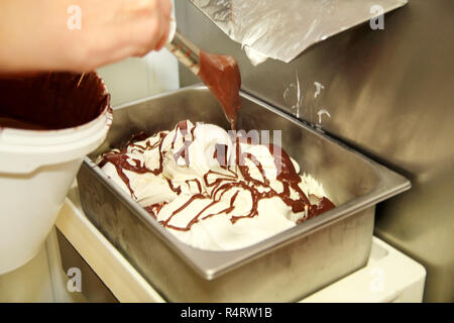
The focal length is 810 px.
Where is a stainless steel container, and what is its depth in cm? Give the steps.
Location: (256, 261)
Opposite edges: (81, 195), (371, 225)
Size in the image = sqrt((371 - 81)^2 + (225 - 195)^2) = 292 px
Real size ≈ 36.0 cm
Depth = focal length * real size / size in the image = 810 * 36.0 / 292 = 99.9 cm
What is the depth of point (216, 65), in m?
1.031
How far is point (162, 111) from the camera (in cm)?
129.3
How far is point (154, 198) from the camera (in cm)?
110.7
